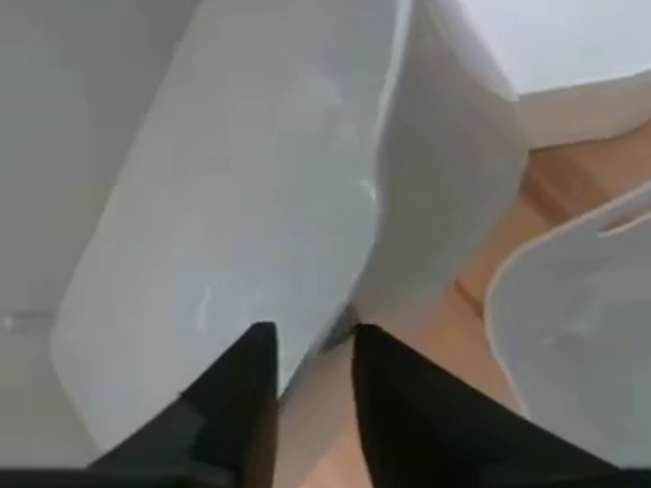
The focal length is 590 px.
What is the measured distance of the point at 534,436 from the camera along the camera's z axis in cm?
6.6

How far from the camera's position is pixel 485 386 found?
24.8cm

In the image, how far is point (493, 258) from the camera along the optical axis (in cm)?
25.3

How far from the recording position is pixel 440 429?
6.8 cm

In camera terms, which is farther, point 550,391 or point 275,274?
point 550,391

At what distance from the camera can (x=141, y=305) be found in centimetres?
22.2

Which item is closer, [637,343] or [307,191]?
[307,191]

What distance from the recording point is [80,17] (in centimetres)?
19.6

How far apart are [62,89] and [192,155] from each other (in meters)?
0.052

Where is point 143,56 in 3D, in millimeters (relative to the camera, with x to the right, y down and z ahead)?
(-69, -71, 216)

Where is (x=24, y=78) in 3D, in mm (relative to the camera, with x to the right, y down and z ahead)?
(-104, -58, 193)

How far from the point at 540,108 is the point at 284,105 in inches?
3.21

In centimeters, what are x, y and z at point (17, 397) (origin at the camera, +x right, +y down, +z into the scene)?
(-12.3, 6.1, 21.9)

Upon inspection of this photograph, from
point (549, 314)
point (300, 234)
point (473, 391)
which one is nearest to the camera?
point (473, 391)

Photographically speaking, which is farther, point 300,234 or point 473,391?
point 300,234

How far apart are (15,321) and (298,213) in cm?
13.0

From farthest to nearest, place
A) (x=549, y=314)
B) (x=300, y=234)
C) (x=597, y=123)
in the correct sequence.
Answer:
1. (x=549, y=314)
2. (x=597, y=123)
3. (x=300, y=234)

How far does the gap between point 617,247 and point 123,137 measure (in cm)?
19.6

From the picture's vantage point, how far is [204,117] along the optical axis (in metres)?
0.215

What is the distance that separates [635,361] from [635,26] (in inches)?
5.06

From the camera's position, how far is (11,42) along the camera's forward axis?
18.5 centimetres

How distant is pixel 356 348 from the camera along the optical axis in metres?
0.102

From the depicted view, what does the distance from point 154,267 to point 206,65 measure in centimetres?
7.9
